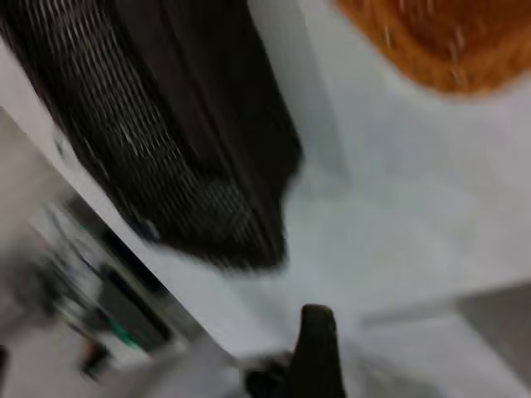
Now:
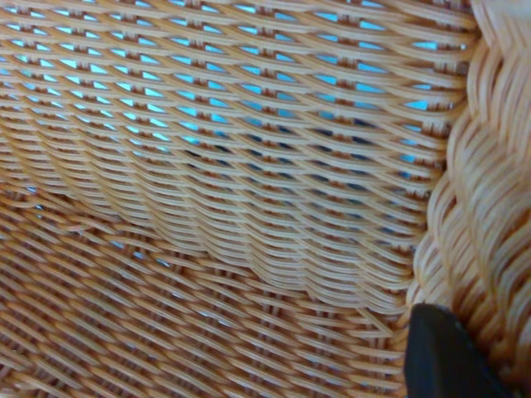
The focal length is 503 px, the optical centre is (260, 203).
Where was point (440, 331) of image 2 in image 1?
on the gripper
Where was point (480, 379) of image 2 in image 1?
on the gripper
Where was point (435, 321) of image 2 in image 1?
on the gripper
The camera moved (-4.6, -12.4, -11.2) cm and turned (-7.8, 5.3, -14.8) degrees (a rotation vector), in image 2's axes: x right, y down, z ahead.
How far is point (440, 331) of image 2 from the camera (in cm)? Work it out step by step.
In image 1: it moves with the camera, so can't triangulate
Estimated depth ~ 10.6 cm
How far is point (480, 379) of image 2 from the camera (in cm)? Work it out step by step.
In image 1: it moves with the camera, so can't triangulate
Estimated depth ~ 9.1 cm
